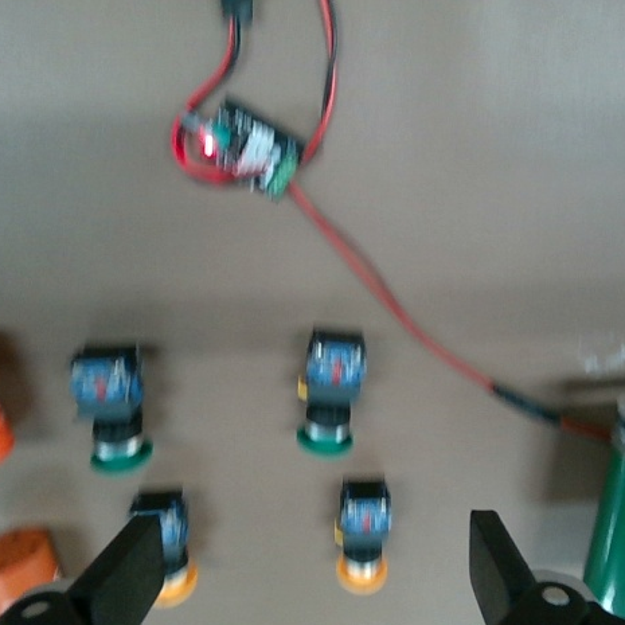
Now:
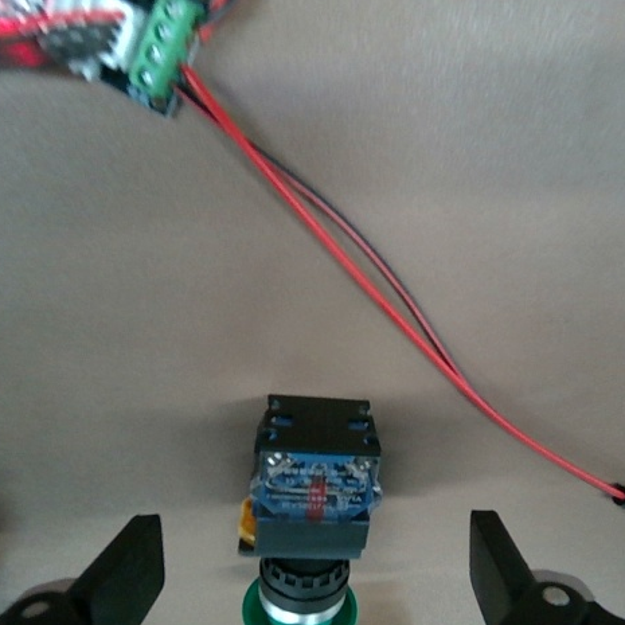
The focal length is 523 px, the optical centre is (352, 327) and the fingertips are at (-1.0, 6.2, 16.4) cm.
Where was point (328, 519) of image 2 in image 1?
[342, 385]
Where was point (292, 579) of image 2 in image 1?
[323, 414]
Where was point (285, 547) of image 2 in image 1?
[321, 397]
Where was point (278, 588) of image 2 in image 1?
[317, 419]
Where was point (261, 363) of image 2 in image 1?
[309, 309]
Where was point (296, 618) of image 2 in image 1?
[325, 434]
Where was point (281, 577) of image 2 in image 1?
[318, 413]
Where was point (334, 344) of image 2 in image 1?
[344, 301]
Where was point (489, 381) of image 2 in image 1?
[423, 321]
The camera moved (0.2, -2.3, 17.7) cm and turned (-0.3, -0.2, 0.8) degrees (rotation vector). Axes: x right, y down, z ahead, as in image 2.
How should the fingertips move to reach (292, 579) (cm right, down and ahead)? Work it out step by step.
In image 1: (323, 414)
Lens distortion: small
Without the rotation = (323, 414) rotated by (0.3, 0.2, -0.8) degrees = (326, 412)
Shift in y = 412 − 579 = -167 px
Pixels from centre = 412 − 327 = 85 px
Depth = (focal length × move down − pixels from centre × move ahead) / shift = (523 × (-2.3) − 85 × 17.7) / (-167) = (-1202.9 − 1504.5) / (-167) = -2707.4 / (-167) = 16.2 cm
Right of the camera = (x − centre x) × depth / focal length = (292 − 352) × 16.2 / 523 = -1.9 cm
Down from the camera = (y − centre y) × depth / focal length = (579 − 327) × 16.2 / 523 = 7.8 cm
Offset = (right, down, depth) − fingertips = (-1.9, 7.8, 16.2) − (-1.0, 6.2, 16.4) = (-0.9, 1.6, -0.2) cm
Between the fingers? maybe
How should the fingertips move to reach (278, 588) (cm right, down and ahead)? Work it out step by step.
In image 1: (317, 419)
Lens distortion: small
Without the rotation = (317, 419) rotated by (0.3, 0.2, -0.8) degrees = (320, 417)
Shift in y = 417 − 588 = -171 px
Pixels from centre = 417 − 327 = 90 px
Depth = (focal length × move down − pixels from centre × move ahead) / shift = (523 × (-2.3) − 90 × 17.7) / (-171) = (-1202.9 − 1593) / (-171) = -2795.9 / (-171) = 16.4 cm
Right of the camera = (x − centre x) × depth / focal length = (278 − 352) × 16.4 / 523 = -2.3 cm
Down from the camera = (y − centre y) × depth / focal length = (588 − 327) × 16.4 / 523 = 8.2 cm
Offset = (right, down, depth) − fingertips = (-2.3, 8.2, 16.4) − (-1.0, 6.2, 16.4) = (-1.3, 2.0, 0.0) cm
Between the fingers? no
